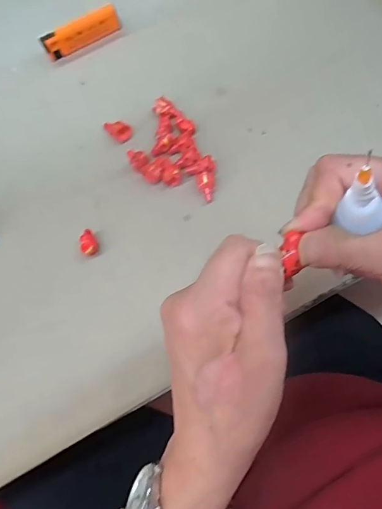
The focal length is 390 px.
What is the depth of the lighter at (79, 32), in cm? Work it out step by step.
Edges: (45, 50), (117, 15)
Real span ≈ 8.2 cm
Apparent span = √((117 − 45)² + (50 − 15)²) = 80 px
Depth = focal length × real span ÷ apparent span = 390 × 8.2 ÷ 80 = 40.0 cm
